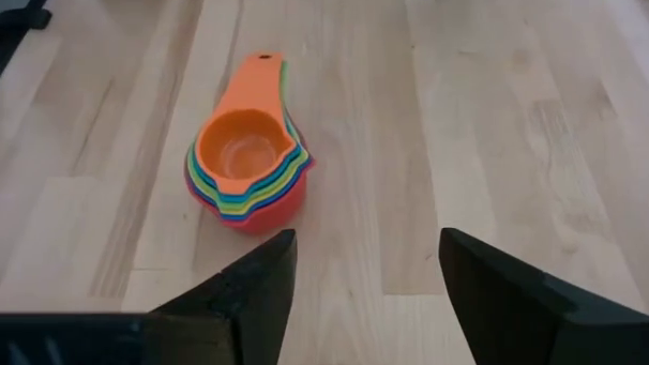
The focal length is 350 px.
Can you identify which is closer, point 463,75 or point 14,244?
point 14,244

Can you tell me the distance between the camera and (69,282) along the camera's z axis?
0.854 feet

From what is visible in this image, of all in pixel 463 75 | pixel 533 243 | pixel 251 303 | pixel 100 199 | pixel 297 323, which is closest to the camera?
pixel 251 303

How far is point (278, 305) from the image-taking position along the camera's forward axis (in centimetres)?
8.5

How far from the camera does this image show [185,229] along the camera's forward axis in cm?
27.8

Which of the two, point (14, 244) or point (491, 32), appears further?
point (491, 32)

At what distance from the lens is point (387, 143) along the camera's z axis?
0.31m

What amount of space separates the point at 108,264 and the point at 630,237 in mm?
406

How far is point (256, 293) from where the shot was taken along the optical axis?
6.8cm

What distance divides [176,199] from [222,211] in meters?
0.09

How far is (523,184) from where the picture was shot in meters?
0.29

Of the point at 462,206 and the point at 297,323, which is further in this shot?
the point at 462,206

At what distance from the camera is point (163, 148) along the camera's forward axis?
1.029ft

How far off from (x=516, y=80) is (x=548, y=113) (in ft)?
0.15

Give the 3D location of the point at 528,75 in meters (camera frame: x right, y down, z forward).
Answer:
(0.208, -0.109, 0.348)

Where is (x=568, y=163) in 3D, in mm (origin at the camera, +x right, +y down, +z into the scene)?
(215, -17, 300)

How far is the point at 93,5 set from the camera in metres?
0.41

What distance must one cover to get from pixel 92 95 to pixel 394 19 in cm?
32.5

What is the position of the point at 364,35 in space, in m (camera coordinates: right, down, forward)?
(0.044, -0.160, 0.377)

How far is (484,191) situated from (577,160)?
95mm

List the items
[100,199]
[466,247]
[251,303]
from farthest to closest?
[100,199]
[466,247]
[251,303]

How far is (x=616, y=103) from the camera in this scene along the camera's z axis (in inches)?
12.98

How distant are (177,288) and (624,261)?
1.111 ft
